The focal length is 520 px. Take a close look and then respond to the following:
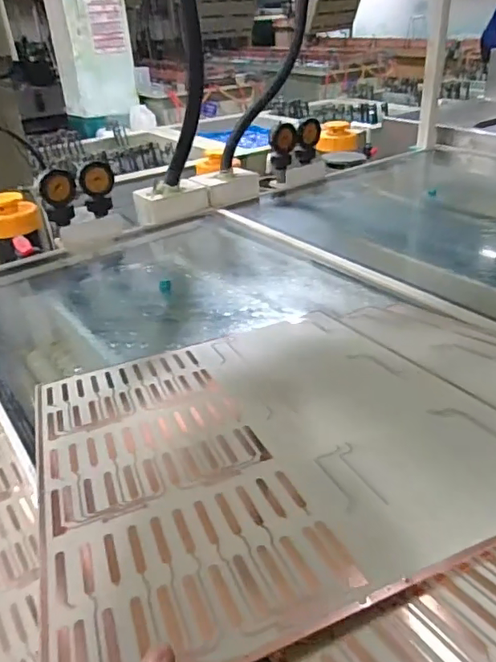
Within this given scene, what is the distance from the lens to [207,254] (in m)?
1.39

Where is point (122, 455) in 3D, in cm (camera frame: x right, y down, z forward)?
(-12.6, 12.6, 52.5)

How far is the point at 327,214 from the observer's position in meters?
1.29

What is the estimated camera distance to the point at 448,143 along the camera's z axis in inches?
66.59

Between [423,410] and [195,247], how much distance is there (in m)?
0.98

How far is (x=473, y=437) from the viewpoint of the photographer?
0.47m

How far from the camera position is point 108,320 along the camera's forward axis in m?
0.89

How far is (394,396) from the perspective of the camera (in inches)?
21.52

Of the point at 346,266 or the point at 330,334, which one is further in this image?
the point at 346,266

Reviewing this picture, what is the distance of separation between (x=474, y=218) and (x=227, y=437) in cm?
94.5

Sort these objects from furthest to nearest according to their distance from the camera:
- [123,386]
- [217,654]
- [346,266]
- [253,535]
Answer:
[346,266] → [123,386] → [253,535] → [217,654]

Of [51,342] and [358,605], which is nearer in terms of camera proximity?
[358,605]

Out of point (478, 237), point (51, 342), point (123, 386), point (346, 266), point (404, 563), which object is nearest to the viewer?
point (404, 563)

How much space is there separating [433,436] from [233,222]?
848 mm

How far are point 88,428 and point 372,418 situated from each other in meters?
0.31

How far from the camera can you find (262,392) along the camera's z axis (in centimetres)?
59.4

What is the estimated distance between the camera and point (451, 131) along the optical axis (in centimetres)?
168.5

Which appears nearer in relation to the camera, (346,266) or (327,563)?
(327,563)

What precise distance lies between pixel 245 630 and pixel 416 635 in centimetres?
10.4

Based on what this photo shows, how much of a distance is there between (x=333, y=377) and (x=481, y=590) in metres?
0.29

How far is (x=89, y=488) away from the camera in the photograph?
0.48m

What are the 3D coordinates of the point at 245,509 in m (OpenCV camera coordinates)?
(-0.002, 0.146, 0.426)

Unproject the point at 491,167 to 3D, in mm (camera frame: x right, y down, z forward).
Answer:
(781, -524, 1672)
